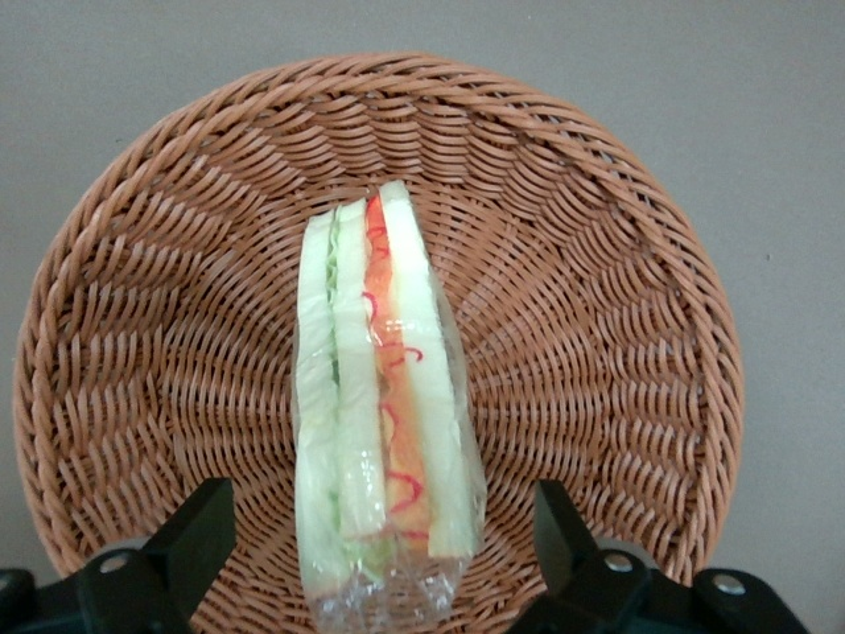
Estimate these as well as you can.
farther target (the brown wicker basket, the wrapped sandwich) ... the brown wicker basket
